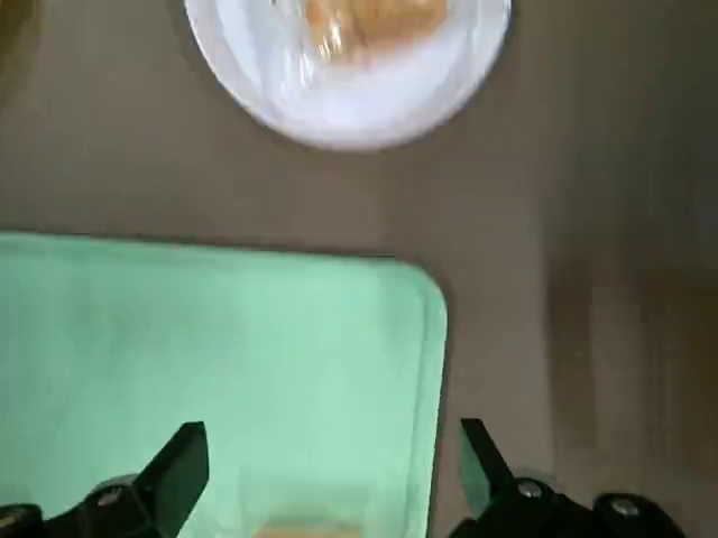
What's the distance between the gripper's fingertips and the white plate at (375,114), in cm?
18.5
